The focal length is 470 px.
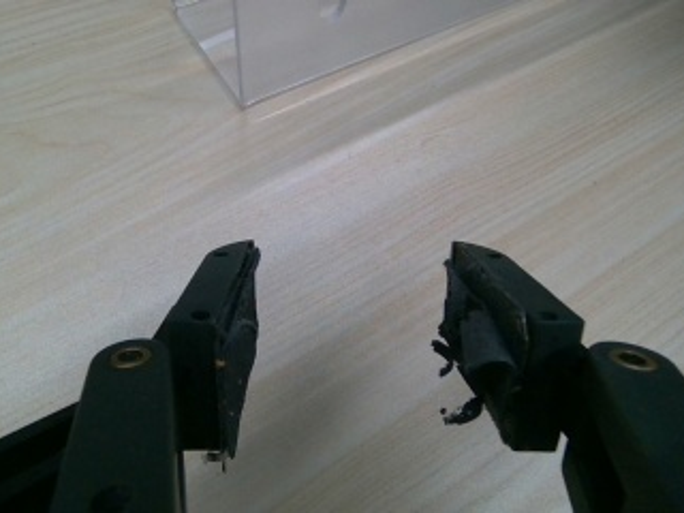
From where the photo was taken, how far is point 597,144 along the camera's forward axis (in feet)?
0.626

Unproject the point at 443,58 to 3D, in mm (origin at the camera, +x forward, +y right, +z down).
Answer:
(201, 43, -85)

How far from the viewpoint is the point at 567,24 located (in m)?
0.222

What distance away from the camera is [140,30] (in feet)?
0.613

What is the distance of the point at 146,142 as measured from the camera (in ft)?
0.536

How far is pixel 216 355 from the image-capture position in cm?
7.2

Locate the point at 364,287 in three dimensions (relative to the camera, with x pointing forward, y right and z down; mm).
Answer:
(150, 7, 10)

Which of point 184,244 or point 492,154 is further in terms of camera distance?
point 492,154

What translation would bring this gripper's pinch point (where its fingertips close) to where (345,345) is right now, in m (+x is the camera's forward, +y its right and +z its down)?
(0.027, -0.002, 0.019)

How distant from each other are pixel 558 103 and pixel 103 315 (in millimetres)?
192

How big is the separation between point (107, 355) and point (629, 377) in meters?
0.076

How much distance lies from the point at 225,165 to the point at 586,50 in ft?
0.565

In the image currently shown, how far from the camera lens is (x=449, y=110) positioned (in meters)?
0.189

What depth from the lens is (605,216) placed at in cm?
17.5

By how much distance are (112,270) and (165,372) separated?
0.090 meters

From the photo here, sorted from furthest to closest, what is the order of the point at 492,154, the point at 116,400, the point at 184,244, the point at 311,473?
the point at 492,154 → the point at 184,244 → the point at 311,473 → the point at 116,400

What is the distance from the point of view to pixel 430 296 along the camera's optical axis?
0.152 meters

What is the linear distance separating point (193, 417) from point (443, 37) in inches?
7.64

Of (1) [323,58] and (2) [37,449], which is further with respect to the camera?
(1) [323,58]

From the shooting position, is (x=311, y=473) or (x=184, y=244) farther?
(x=184, y=244)

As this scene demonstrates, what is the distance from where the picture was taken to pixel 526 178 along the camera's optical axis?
17.8cm

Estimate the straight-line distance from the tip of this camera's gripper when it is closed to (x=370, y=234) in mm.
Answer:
48

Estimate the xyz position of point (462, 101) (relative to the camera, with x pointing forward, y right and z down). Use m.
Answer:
(0.192, 0.049, -0.063)

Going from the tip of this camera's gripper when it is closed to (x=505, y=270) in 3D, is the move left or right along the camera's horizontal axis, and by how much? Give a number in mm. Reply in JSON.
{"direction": "right", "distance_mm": 29}

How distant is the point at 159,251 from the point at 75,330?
0.034m

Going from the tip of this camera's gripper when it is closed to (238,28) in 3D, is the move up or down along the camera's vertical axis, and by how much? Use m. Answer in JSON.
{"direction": "up", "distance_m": 0.082}

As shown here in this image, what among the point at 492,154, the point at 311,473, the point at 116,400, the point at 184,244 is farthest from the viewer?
the point at 492,154
